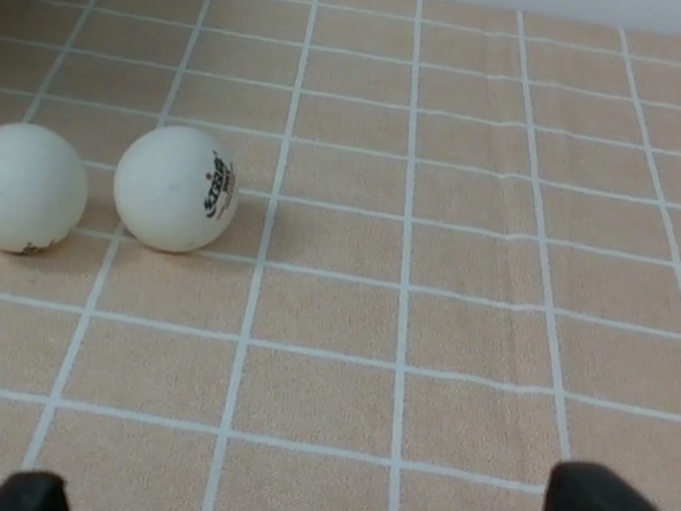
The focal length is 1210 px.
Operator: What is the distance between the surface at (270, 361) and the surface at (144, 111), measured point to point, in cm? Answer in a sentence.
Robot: The vector from the surface at (270, 361) to the surface at (144, 111) has a length of 14 centimeters.
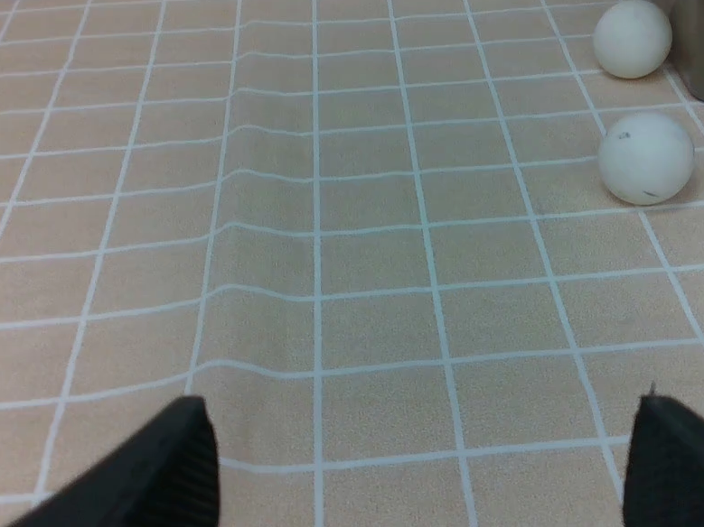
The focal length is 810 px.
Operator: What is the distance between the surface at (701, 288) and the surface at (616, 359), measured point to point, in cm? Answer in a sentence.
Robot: The vector from the surface at (701, 288) to the surface at (616, 359) has a length of 5 centimeters.
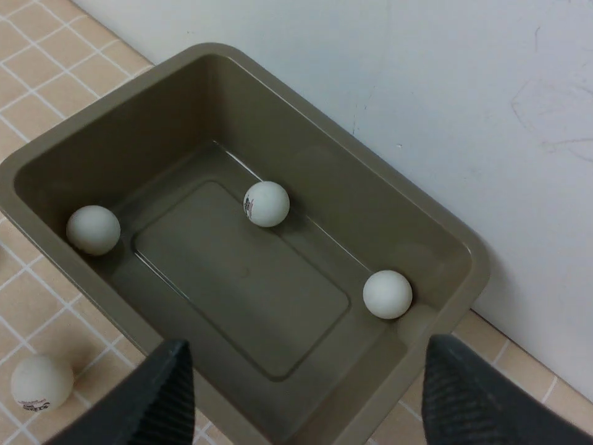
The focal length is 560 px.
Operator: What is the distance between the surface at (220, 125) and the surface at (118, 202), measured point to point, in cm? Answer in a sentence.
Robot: The vector from the surface at (220, 125) to the surface at (118, 202) has a length of 12 centimeters.
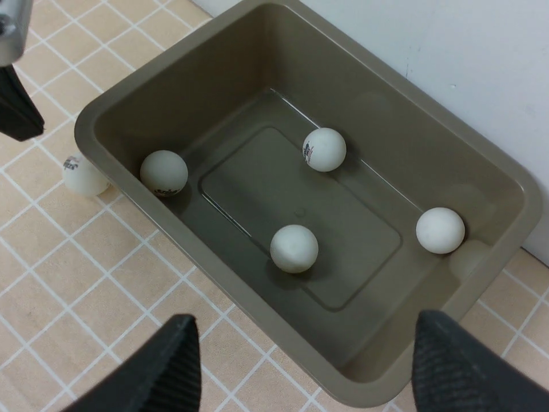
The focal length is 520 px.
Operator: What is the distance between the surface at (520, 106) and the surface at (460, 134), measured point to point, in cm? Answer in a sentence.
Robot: The vector from the surface at (520, 106) to the surface at (460, 134) has a length of 5 centimeters.
